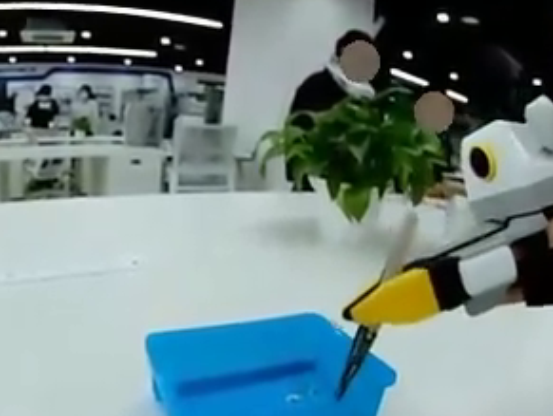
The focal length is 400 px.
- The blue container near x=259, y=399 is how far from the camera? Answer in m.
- Roughly 0.307 metres.
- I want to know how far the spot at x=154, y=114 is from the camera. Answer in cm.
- Roughly 325.3 centimetres.
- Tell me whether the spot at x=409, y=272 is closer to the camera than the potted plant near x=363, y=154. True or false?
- True.
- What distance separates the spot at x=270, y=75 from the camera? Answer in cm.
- Roughly 314.1 centimetres.
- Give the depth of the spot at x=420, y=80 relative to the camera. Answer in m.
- Roughly 4.526 metres.
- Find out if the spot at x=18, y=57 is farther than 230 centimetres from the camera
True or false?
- True.
